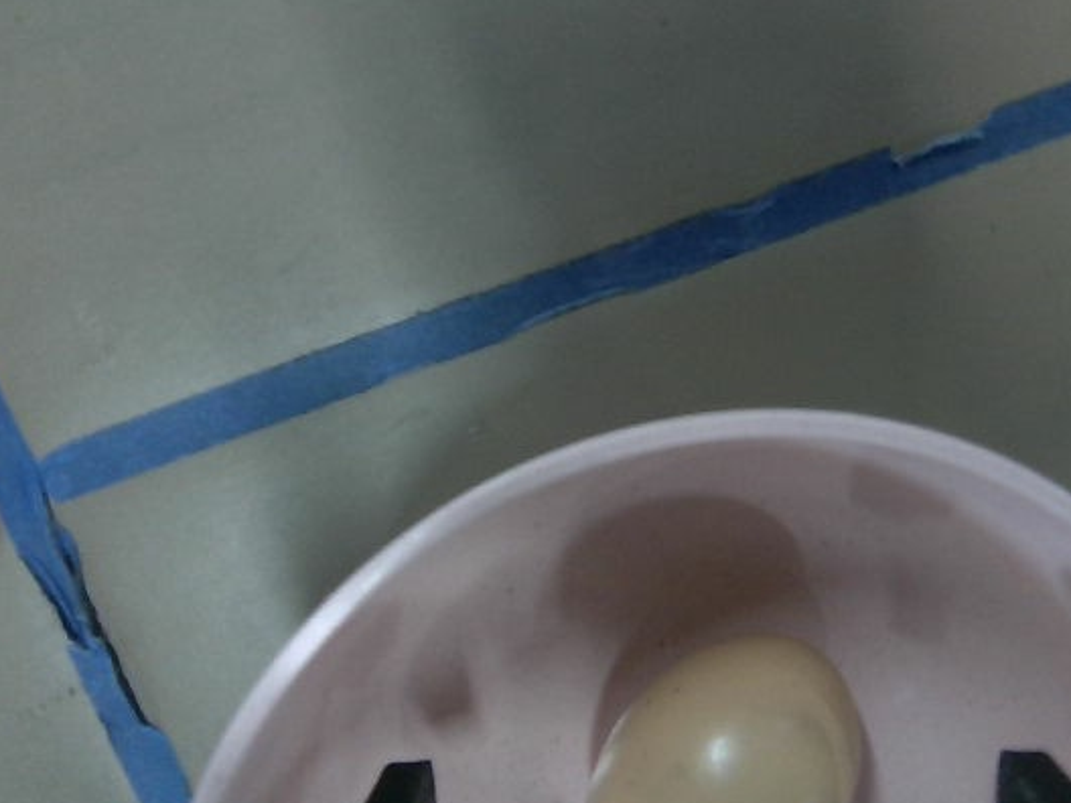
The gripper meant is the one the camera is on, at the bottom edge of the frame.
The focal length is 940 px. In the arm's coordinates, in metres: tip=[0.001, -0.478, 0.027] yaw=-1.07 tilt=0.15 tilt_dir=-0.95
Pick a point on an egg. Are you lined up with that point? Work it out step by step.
Egg: pixel (723, 783)
Where the gripper would land: (709, 784)
Gap right in the image ~ 0.003 m
Gap up in the image ~ 0.001 m
Image right, in the arm's axes = (cos(yaw), sin(yaw)) = (cos(-1.07), sin(-1.07)) = (0.480, -0.877)
Image up, in the arm's axes = (-sin(yaw), cos(yaw)) = (0.877, 0.480)
Move = gap right * image right + gap up * image up = 0.003 * (0.480, -0.877) + 0.001 * (0.877, 0.480) = (0.002, -0.002) m
Target = tip + move = (0.001, -0.478) + (0.002, -0.002) = (0.003, -0.480) m
Length of the move = sqrt(0.002**2 + (-0.002)**2) = 0.003 m
Lined up (within 0.02 m)? 0.003 < 0.02, so yes
